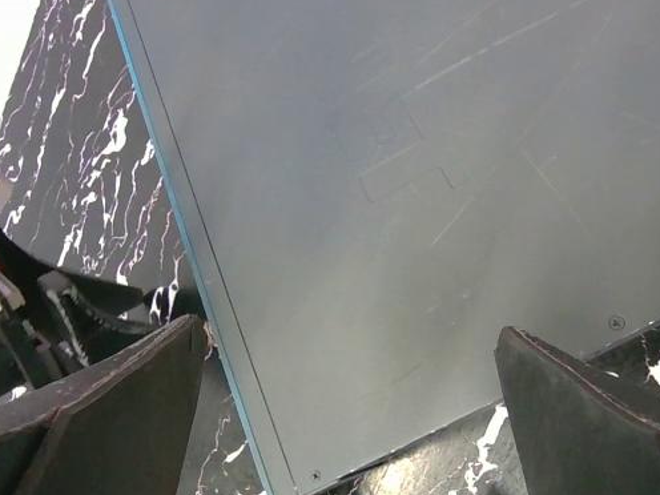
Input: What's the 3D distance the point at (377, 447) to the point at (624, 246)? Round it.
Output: ~14 cm.
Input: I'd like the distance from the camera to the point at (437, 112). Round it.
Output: ~25 cm.
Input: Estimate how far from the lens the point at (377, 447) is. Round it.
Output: ~23 cm.
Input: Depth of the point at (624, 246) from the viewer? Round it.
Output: ~19 cm.
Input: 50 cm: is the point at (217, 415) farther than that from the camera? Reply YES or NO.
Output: NO.
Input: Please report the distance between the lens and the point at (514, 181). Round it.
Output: ~22 cm.
